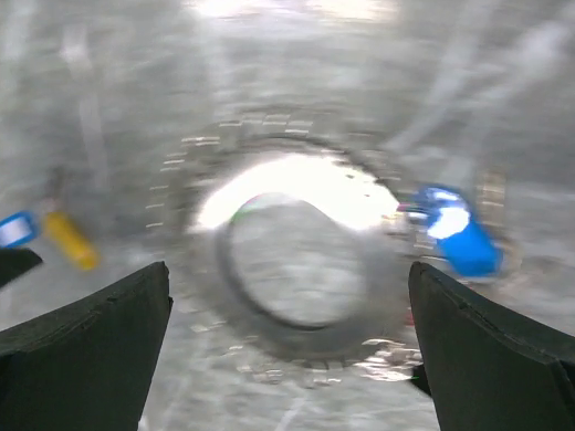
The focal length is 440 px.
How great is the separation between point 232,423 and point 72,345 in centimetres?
27.0

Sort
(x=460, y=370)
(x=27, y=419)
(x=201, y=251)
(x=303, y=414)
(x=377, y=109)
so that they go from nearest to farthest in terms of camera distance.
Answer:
(x=27, y=419) < (x=460, y=370) < (x=377, y=109) < (x=201, y=251) < (x=303, y=414)

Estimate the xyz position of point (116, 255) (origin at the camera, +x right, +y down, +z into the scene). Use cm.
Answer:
(-11.7, 2.8, 30.3)

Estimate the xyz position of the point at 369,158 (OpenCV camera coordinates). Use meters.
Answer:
(0.039, -0.027, 0.203)

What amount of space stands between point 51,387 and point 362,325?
0.18m

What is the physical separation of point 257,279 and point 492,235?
0.434 ft

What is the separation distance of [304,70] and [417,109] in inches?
2.13

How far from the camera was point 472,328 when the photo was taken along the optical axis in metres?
0.09

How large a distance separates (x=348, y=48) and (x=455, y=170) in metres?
0.07

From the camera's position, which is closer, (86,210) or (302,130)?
(302,130)

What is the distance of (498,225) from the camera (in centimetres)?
19.0

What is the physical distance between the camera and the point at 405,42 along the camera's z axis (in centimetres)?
17.7

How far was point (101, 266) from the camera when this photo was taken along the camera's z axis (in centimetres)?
31.4

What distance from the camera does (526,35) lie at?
0.16 metres

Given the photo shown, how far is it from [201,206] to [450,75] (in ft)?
0.49

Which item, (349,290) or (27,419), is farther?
(349,290)

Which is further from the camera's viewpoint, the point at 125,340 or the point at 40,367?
the point at 125,340

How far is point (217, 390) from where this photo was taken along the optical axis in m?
0.32

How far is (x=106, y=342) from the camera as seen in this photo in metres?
0.10

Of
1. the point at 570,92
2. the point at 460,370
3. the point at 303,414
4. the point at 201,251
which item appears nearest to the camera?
the point at 460,370

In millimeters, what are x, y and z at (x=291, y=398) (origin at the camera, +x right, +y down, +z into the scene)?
(3, 122, 288)

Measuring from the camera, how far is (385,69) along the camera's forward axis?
184 millimetres

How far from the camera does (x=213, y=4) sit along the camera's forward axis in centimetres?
20.4
